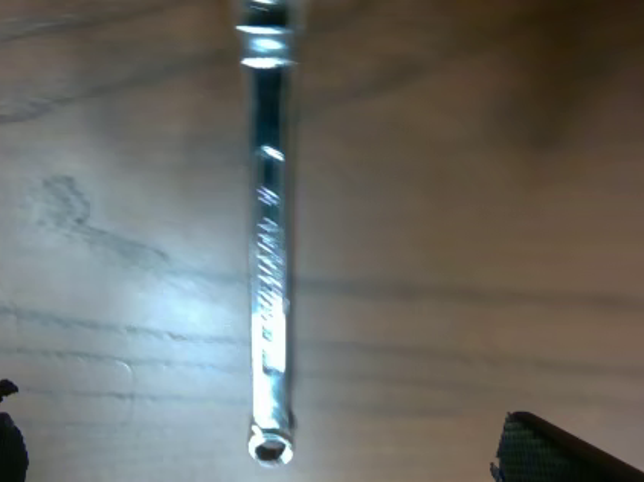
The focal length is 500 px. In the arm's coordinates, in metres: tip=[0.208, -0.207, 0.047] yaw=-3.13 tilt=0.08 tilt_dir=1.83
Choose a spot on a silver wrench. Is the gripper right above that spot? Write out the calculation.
Silver wrench: at (269, 25)
Where the gripper would land: (253, 302)
Error right in the image ≈ 0.004 m
Error up in the image ≈ 0.072 m
Image right, in the arm's axes = (cos(yaw), sin(yaw)) = (cos(-3.13), sin(-3.13)) = (-1.000, -0.012)
Image up, in the arm's axes = (-sin(yaw), cos(yaw)) = (0.012, -1.000)
Move = error right × image right + error up × image up = 0.004 × (-1.000, -0.012) + 0.072 × (0.012, -1.000) = (-0.003, -0.072) m
Target = tip + move = (0.208, -0.207) + (-0.003, -0.072) = (0.205, -0.279) m
Distance to move = √((-0.003)² + (-0.072)²) = 0.072 m
Lined up (within 0.02 m)? 0.072 ≥ 0.02, so no
